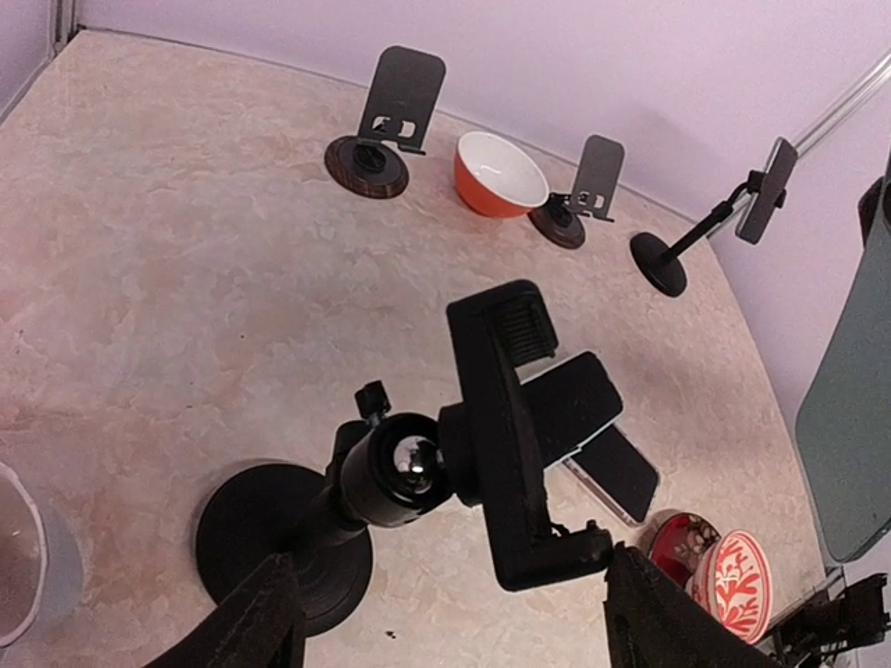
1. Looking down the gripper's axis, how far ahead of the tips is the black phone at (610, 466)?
The gripper's remaining advance to be level with the black phone at (610, 466) is 270 mm.
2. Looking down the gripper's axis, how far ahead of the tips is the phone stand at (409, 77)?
The gripper's remaining advance to be level with the phone stand at (409, 77) is 411 mm.
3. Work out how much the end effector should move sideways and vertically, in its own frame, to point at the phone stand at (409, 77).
In the end effector's frame, pointing the fingers straight at the phone stand at (409, 77) calls for a shift of 33 mm to the left and 120 mm up.
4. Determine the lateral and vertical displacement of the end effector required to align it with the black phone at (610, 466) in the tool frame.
The in-plane displacement from the gripper axis to the black phone at (610, 466) amounts to 153 mm to the right and 213 mm down.
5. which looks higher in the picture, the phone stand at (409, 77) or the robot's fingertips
The phone stand at (409, 77) is higher in the picture.
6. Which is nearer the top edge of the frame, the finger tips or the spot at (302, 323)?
The spot at (302, 323) is nearer the top of the frame than the finger tips.
